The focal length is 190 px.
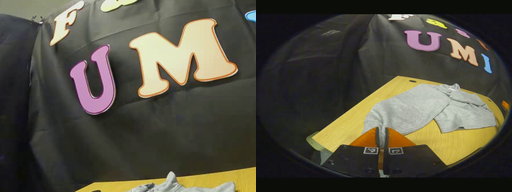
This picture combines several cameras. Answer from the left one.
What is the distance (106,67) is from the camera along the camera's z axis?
2.743ft

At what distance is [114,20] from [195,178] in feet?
2.89

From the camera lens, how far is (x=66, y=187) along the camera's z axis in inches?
35.62

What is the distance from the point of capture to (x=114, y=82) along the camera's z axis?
2.652 ft

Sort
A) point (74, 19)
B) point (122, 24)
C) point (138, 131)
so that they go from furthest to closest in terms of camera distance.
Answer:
point (74, 19) → point (122, 24) → point (138, 131)

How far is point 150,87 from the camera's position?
2.346 ft

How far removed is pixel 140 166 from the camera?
2.307ft

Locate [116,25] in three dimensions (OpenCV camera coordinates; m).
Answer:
(-0.080, -0.398, 0.871)

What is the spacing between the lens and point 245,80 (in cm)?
53.9

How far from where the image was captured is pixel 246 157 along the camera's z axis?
49.5cm

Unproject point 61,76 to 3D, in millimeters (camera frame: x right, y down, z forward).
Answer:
(-375, -141, 1001)

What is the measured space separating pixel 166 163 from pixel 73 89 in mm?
615

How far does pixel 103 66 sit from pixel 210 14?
20.46 inches

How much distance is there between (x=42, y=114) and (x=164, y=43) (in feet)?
2.58

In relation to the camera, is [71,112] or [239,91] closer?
[239,91]

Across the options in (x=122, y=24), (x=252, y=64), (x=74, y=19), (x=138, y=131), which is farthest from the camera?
(x=74, y=19)

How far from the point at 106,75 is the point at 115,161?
42.4 centimetres

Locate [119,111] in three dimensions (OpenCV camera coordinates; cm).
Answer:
(-3.5, 7.1, 77.6)

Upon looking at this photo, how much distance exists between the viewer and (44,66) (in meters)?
1.09

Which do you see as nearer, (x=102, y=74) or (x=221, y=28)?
(x=221, y=28)

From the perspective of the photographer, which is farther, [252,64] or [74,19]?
[74,19]

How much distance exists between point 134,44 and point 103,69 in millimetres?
182

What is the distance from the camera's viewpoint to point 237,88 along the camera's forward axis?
0.55 meters
